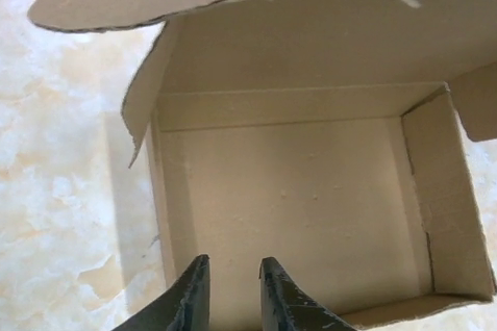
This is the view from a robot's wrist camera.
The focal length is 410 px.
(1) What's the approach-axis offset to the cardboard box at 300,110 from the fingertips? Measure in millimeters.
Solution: 205mm in the pointing direction.
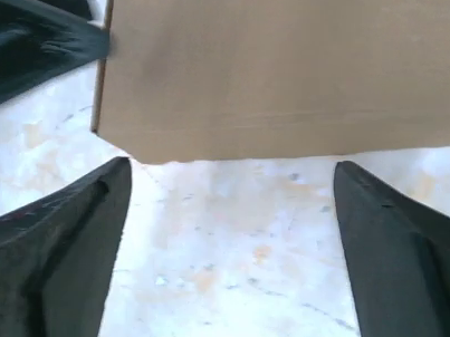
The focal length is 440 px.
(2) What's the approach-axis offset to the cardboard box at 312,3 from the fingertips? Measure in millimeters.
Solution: 132mm in the pointing direction.
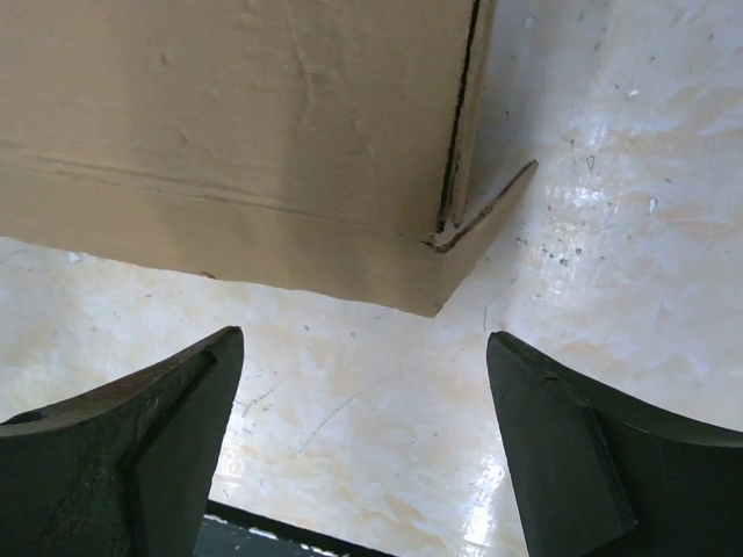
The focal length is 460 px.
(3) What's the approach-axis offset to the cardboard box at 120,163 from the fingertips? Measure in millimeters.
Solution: 45mm in the pointing direction.
